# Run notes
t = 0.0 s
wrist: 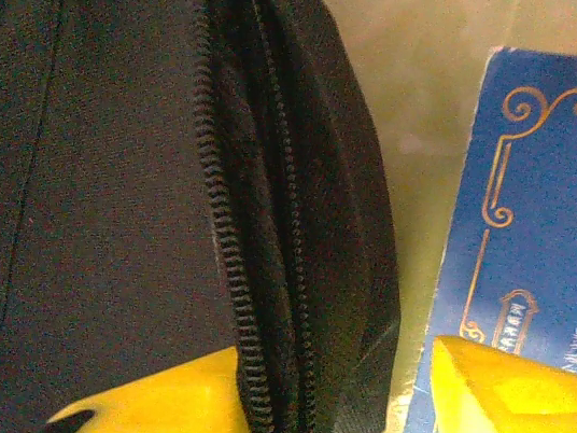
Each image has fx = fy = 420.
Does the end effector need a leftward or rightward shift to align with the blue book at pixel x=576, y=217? right
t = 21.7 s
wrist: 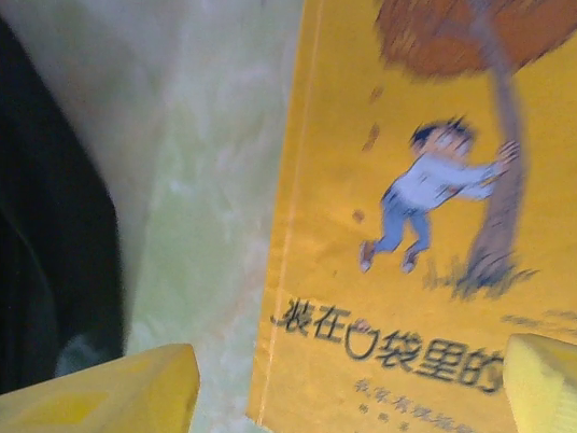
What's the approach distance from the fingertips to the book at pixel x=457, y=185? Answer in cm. ~5.9 centimeters
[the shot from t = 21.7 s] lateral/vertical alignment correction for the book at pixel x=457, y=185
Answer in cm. right by 3.6 centimeters, then up by 1.6 centimeters
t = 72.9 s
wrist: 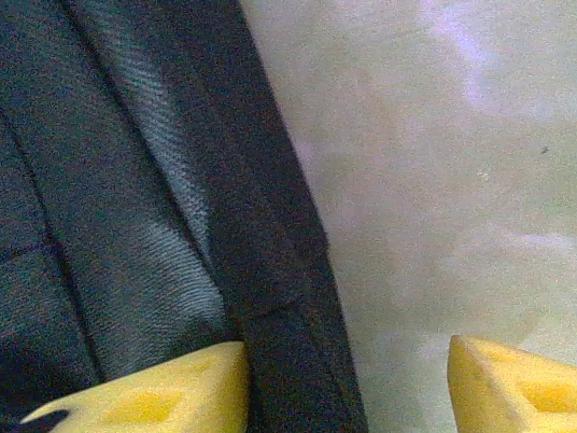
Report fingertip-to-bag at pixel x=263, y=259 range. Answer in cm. ~3.0 centimeters
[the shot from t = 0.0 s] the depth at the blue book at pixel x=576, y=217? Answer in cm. ~9.2 centimeters
